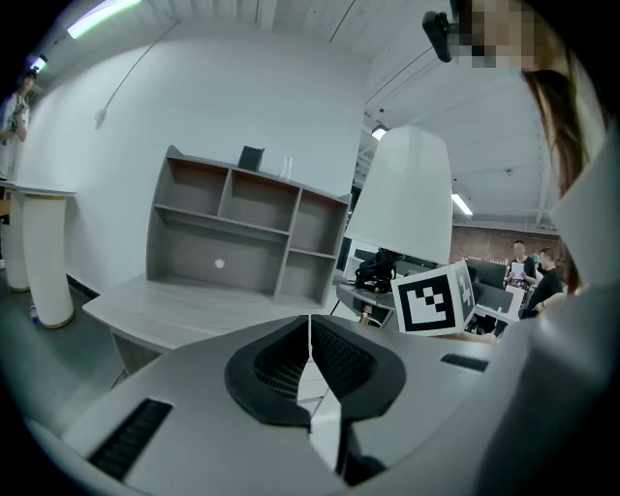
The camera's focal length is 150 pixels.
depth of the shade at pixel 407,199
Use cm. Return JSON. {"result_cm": 15.3}
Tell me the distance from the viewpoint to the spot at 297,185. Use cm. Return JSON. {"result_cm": 59.5}
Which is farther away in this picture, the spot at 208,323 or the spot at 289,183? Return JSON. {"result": "spot at 289,183"}
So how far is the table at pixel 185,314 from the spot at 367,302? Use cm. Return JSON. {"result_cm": 54.4}
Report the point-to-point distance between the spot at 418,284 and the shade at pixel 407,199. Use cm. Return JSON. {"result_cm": 10.0}
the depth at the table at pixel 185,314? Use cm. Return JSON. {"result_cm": 37.4}
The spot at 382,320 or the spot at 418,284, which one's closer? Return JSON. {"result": "spot at 418,284"}
